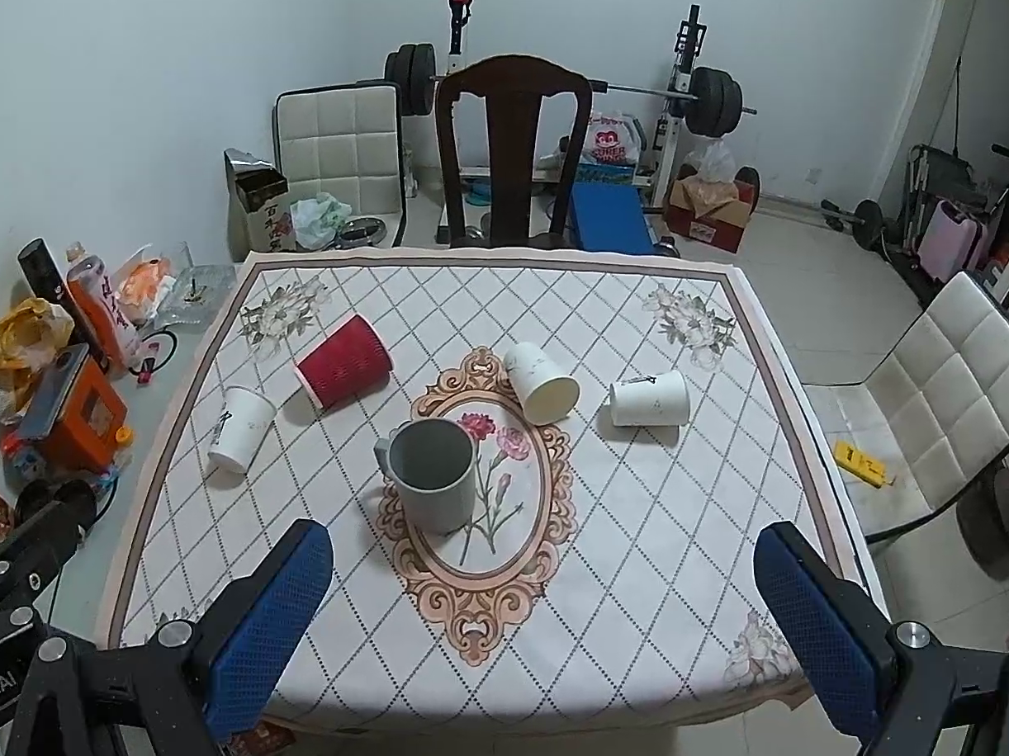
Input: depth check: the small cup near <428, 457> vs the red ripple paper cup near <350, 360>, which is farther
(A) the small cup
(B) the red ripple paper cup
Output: B
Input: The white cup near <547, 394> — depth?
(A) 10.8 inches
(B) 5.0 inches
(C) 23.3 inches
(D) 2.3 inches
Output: C
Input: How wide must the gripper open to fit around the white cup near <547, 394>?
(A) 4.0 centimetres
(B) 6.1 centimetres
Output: B
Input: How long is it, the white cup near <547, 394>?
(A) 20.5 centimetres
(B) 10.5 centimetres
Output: B
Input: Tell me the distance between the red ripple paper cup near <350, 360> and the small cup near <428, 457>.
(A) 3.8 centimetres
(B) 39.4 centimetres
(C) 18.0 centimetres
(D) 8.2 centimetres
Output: C
